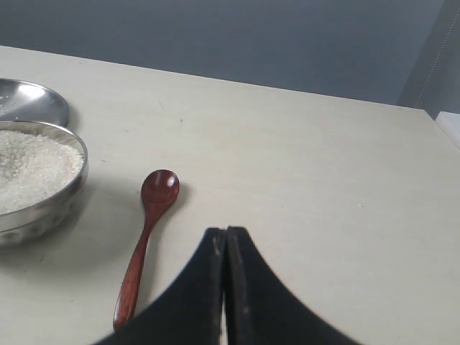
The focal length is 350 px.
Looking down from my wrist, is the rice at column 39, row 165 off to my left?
yes
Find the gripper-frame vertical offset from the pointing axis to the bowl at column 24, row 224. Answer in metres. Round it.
0.07 metres down
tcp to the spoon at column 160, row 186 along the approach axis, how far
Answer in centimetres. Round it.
24 centimetres
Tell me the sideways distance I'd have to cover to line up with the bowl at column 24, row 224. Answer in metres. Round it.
0.15 metres to the left
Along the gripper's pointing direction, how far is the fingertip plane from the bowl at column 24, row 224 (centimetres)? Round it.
14 centimetres
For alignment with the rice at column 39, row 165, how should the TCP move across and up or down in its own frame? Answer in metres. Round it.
0.17 metres to the left; 0.05 metres down
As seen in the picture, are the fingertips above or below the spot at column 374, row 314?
above
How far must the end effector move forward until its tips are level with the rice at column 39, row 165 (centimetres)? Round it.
21 centimetres
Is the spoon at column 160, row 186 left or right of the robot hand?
left
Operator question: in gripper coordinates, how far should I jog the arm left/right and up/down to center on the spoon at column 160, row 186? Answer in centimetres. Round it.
7 centimetres to the left; 9 centimetres down
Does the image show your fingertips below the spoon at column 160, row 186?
yes
